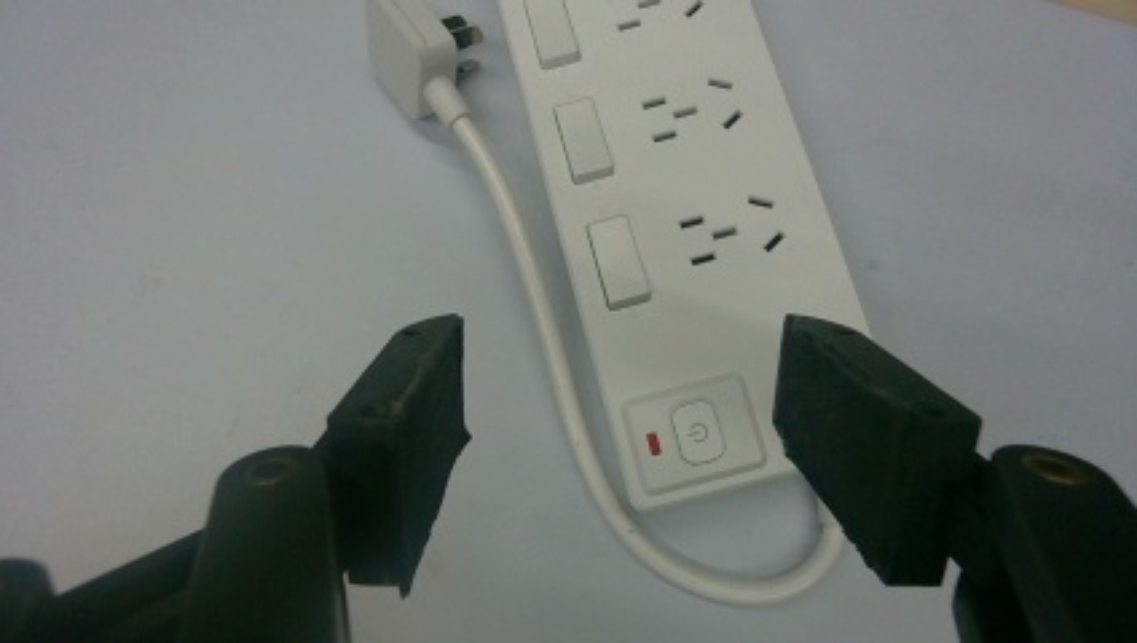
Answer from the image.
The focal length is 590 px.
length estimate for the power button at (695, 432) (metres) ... 0.018
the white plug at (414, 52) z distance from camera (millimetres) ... 193
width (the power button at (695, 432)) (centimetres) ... 1.3
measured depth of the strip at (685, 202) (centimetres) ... 18.9
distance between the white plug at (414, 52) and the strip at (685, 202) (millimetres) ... 103
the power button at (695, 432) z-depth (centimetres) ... 17.4
